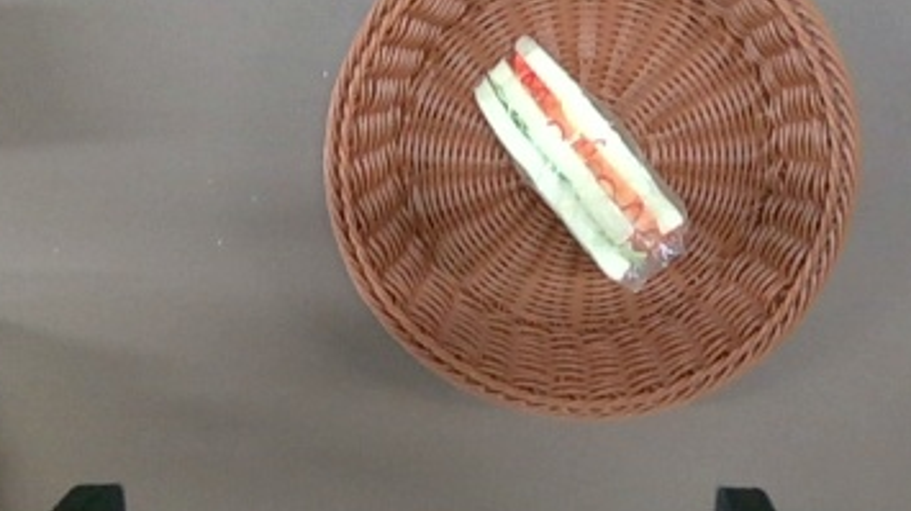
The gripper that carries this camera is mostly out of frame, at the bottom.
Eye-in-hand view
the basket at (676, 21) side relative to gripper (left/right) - right
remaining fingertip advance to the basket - 42.4 centimetres
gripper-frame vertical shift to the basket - up by 7.5 centimetres
